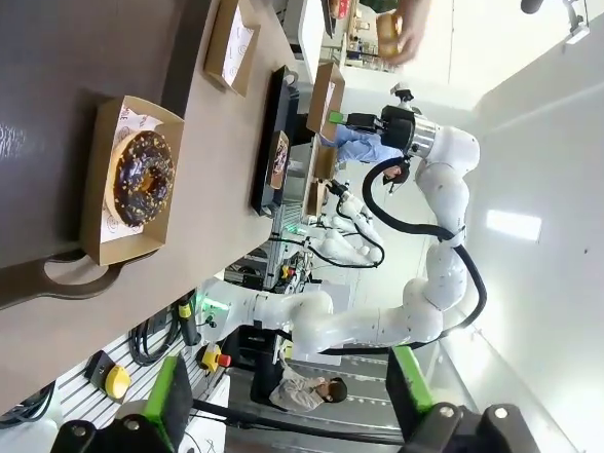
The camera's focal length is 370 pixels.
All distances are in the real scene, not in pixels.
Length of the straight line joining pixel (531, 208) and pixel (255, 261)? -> 2.29 meters
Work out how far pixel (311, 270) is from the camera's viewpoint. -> 3.56 meters
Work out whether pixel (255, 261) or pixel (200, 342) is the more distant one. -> Pixel (255, 261)
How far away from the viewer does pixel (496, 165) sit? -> 3.54 meters
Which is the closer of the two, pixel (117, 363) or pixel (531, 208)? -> Pixel (117, 363)
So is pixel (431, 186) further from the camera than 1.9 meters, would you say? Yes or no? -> No
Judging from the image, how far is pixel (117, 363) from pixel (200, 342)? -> 0.45 meters
